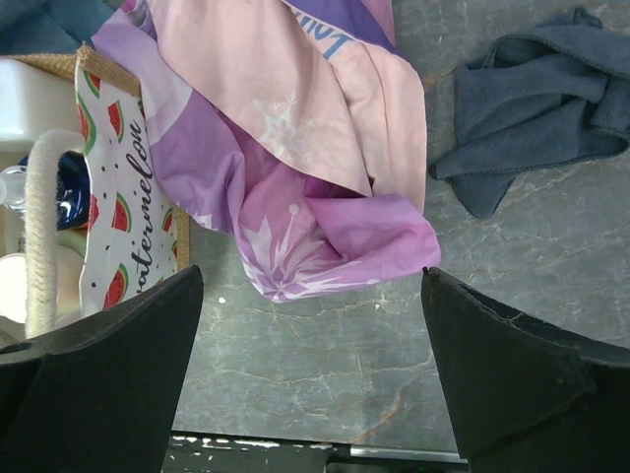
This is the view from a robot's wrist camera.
(1) Which is nearer the gripper, the bag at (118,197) or the dark grey cloth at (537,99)?
Solution: the bag
